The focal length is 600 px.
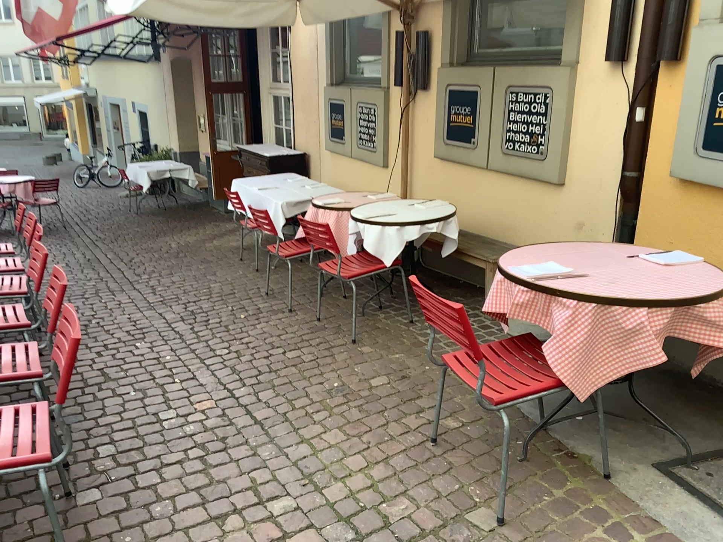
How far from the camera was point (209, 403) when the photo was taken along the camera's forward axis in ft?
9.86

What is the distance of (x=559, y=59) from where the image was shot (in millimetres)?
3613

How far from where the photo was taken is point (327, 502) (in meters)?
2.19

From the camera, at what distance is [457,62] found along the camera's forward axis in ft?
15.0

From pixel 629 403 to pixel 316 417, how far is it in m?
1.43

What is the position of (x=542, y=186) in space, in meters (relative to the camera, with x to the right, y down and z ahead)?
(1.22, -0.56, 3.93)

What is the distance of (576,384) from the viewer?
79.4 inches

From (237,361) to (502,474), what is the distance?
180cm

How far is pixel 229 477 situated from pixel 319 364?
3.72 feet

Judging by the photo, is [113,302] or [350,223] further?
[113,302]

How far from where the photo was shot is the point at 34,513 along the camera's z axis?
217 cm

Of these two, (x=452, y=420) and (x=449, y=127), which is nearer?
(x=452, y=420)

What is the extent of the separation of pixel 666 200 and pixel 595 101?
0.74 m

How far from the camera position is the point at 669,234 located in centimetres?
309

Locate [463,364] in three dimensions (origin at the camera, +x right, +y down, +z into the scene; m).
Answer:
(0.40, 0.34, 2.21)

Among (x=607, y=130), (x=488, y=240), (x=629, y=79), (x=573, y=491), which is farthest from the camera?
(x=488, y=240)

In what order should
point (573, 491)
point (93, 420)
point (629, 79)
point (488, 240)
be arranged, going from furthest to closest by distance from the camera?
point (488, 240)
point (629, 79)
point (93, 420)
point (573, 491)

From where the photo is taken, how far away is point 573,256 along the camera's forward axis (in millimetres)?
2439

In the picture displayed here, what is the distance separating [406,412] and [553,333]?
991 mm

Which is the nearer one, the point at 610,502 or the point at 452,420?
the point at 610,502

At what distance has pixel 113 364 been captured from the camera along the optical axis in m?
3.54

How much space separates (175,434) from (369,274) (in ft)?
5.36

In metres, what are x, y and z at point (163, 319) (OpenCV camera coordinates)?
(-1.39, 0.35, 4.37)
